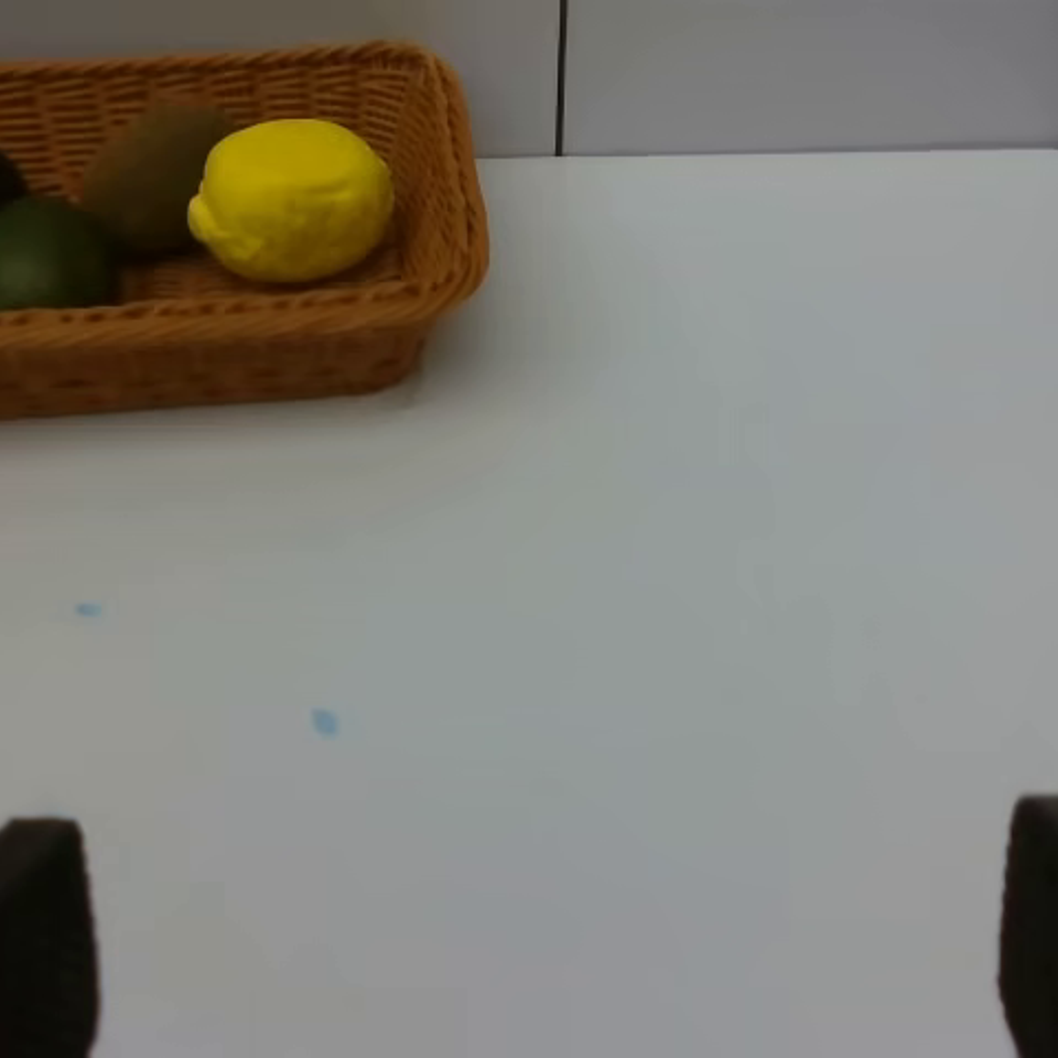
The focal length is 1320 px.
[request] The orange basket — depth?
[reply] The range from the camera to the orange basket is 48.1 cm.
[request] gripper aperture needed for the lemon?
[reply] Edge to edge, the lemon spans 8.2 cm.
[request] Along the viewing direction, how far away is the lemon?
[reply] Relative to the camera, the lemon sits at a depth of 54.0 cm.
